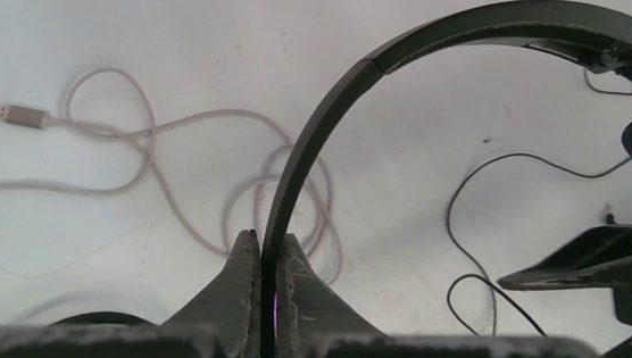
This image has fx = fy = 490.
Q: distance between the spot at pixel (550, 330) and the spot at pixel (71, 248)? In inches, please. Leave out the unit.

18.9

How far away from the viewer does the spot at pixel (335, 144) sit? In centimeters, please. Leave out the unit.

52.0

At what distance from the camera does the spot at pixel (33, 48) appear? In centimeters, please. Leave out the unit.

47.3

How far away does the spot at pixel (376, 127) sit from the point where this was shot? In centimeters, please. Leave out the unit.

53.7

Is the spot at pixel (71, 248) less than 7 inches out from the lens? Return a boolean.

false

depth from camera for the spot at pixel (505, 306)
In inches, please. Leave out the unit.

20.2

